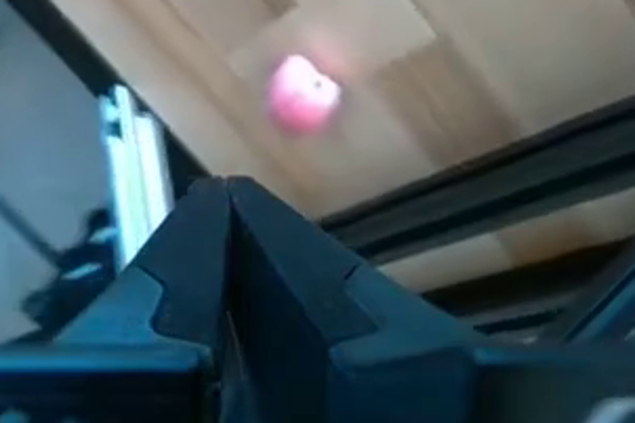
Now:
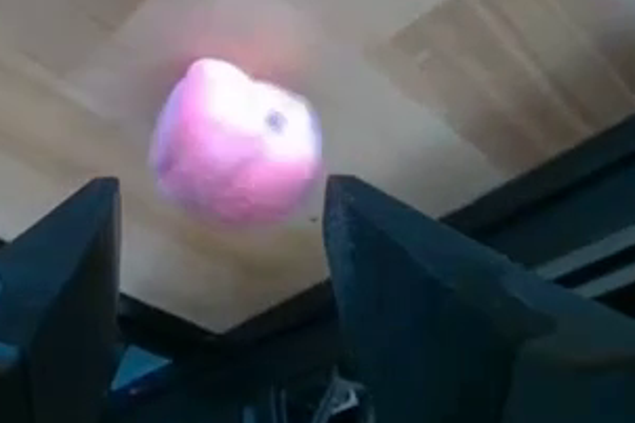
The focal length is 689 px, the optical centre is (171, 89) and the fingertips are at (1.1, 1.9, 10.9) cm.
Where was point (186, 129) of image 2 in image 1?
[274, 83]
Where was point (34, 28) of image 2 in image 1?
[221, 25]
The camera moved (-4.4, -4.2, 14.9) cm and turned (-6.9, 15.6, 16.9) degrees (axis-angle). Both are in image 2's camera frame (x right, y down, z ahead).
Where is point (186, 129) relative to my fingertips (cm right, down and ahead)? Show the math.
In image 1: (274, 83)
Lens distortion: small
Without the rotation = (274, 83) rotated by (6.9, -15.6, -16.9) degrees = (69, -2)
Disparity in y = -2 - 129 = -131 px
Pixels from centre = -2 - 89 = -91 px
Depth = (focal length * move down - pixels from centre * move ahead) / disparity = (689 * (-4.2) - (-91) * 14.9) / (-131) = (-2893.8 - (-1355.9)) / (-131) = -1537.9 / (-131) = 11.7 cm
Right of the camera = (x - centre x) * depth / focal length = (186 - 171) * 11.7 / 689 = 0.3 cm
Down from the camera = (y - centre y) * depth / focal length = (129 - 89) * 11.7 / 689 = 0.7 cm
From the fingertips = (right, down, depth) - fingertips = (0.3, 0.7, 11.7) - (1.1, 1.9, 10.9) = (-0.8, -1.2, 0.8) cm
Between the fingers? maybe
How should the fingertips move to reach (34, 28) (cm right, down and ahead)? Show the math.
In image 1: (221, 25)
Lens distortion: small
Without the rotation = (221, 25) rotated by (6.9, -15.6, -16.9) degrees = (-1, -46)
Disparity in y = -46 - 28 = -74 px
Pixels from centre = -46 - 89 = -135 px
Depth = (focal length * move down - pixels from centre * move ahead) / disparity = (689 * (-4.2) - (-135) * 14.9) / (-74) = (-2893.8 - (-2011.5)) / (-74) = -882.3 / (-74) = 11.9 cm
Right of the camera = (x - centre x) * depth / focal length = (34 - 171) * 11.9 / 689 = -2.4 cm
Down from the camera = (y - centre y) * depth / focal length = (28 - 89) * 11.9 / 689 = -1.1 cm
From the fingertips = (right, down, depth) - fingertips = (-2.4, -1.1, 11.9) - (1.1, 1.9, 10.9) = (-3.5, -3.0, 1.0) cm
Between the fingers? no
